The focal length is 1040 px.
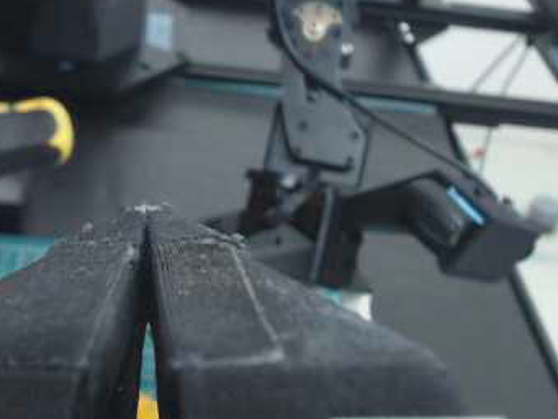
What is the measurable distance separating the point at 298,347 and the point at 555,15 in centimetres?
94.4

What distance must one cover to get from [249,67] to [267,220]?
282 millimetres

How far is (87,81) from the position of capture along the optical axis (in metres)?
0.719

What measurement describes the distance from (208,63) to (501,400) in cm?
34.8

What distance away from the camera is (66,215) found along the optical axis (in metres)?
0.625

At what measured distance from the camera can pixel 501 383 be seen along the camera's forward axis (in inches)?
23.72

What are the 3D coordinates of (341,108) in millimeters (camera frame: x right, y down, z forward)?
(33, -54, 560)

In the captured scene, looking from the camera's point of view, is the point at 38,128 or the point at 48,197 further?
the point at 48,197

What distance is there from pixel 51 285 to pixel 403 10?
89.4cm

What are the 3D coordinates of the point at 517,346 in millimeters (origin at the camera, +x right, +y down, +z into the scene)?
(139, 80, 630)

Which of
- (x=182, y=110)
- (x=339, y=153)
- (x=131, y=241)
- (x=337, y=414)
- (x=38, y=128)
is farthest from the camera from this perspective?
(x=182, y=110)

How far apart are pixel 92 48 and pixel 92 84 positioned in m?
0.027

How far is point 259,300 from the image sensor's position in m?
0.078

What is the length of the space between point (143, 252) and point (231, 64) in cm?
72.2

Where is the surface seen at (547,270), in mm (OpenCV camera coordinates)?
(457, 105, 1844)

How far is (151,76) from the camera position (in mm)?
745

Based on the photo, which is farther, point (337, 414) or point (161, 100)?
point (161, 100)

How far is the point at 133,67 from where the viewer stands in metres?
0.745

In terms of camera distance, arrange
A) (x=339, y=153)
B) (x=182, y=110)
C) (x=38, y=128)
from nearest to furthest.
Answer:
(x=38, y=128) < (x=339, y=153) < (x=182, y=110)

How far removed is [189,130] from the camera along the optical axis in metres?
0.734

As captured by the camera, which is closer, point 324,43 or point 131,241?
point 131,241

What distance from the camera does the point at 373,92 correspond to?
822 mm

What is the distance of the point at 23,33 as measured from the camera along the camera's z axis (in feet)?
2.338
